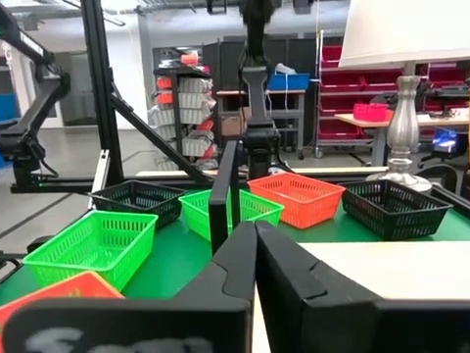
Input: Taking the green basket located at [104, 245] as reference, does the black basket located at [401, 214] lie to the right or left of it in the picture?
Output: right
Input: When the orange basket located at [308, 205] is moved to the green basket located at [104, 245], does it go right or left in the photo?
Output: left
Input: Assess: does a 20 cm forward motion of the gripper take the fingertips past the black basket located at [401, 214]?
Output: no
